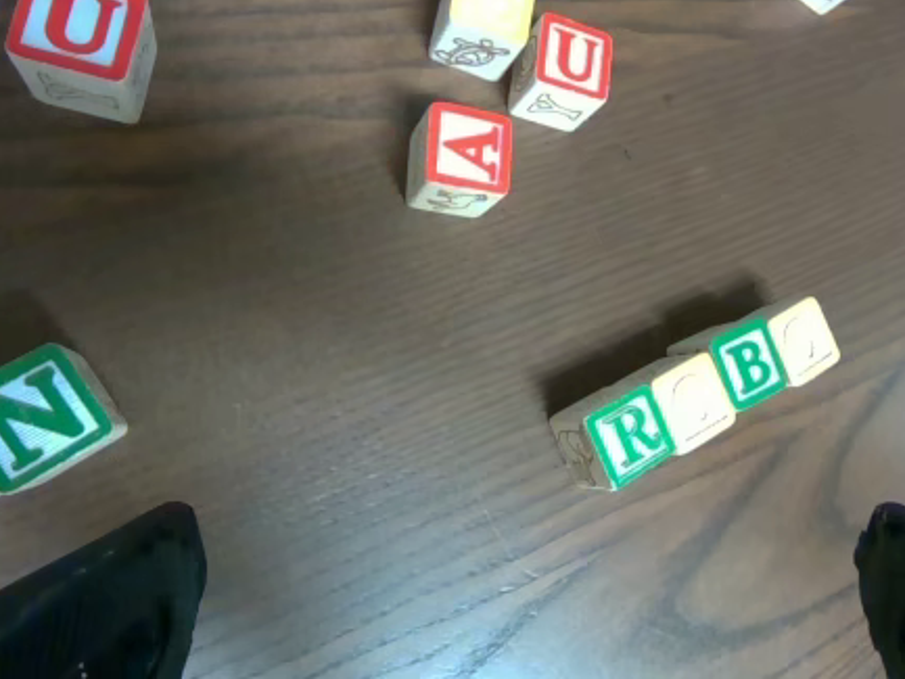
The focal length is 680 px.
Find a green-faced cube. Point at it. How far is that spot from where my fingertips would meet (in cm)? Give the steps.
Where the fingertips would meet: at (518, 543), depth ≈ 9.5 cm
Green-faced cube: at (34, 416), depth ≈ 17.3 cm
Forward = object depth - fingertip depth = 17.3 - 9.5 = 7.8 cm
Right of the fingertips ≈ -12.6 cm
Down from the fingertips ≈ -0.5 cm
Straight-line distance = sqrt(forward^2 + right^2 + down^2) = sqrt(7.8^2 + (-12.6)^2 + (-0.5)^2) = 14.8 cm
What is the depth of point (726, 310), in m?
0.30
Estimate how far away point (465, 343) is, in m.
0.25
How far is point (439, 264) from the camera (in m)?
0.26
